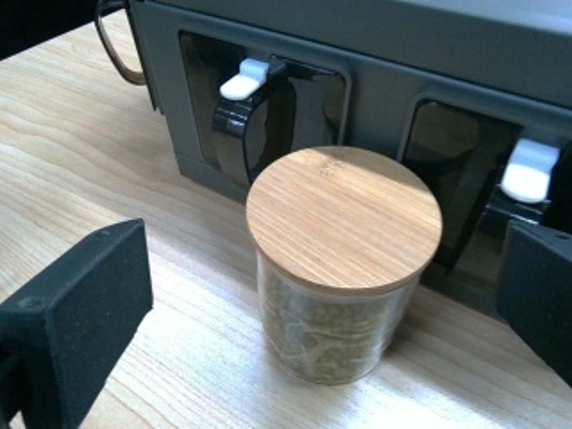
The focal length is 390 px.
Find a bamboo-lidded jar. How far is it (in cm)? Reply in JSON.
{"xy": [344, 213], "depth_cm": 13.2}
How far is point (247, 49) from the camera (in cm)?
15.6
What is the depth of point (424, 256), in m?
0.12
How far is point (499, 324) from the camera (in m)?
0.19
